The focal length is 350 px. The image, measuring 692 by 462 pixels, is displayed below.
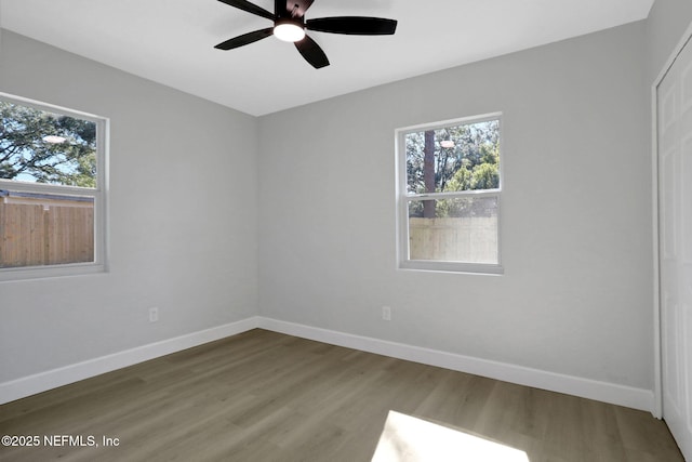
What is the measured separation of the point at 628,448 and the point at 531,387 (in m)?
0.78

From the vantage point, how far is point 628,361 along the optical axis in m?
2.47

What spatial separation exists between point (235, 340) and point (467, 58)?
3692 millimetres

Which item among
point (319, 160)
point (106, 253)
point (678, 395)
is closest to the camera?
point (678, 395)

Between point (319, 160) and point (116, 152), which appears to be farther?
point (319, 160)

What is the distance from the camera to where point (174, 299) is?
12.0 ft

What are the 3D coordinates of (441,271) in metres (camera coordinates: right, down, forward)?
(0.89, 0.37, 3.28)

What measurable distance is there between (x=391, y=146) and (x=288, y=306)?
2.23 meters

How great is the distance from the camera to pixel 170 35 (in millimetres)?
2643

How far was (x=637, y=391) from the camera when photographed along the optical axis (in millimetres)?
2432

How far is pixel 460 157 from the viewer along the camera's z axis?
3.23 metres

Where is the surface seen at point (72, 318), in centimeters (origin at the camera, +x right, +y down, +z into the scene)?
(-224, 72, 289)

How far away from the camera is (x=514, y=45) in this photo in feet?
9.13

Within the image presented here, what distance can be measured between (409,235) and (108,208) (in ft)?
9.12

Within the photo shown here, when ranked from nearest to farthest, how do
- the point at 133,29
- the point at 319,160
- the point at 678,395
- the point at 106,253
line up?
the point at 678,395 → the point at 133,29 → the point at 106,253 → the point at 319,160

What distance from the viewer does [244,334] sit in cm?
422

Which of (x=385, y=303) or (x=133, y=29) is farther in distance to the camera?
(x=385, y=303)

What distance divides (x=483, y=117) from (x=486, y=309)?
5.45 ft

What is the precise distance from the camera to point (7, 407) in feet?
8.13

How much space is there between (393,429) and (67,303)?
2722mm

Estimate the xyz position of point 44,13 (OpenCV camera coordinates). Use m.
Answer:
(-2.03, -1.47, 2.38)

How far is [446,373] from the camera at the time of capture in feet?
10.0

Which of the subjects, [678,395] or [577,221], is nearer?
[678,395]
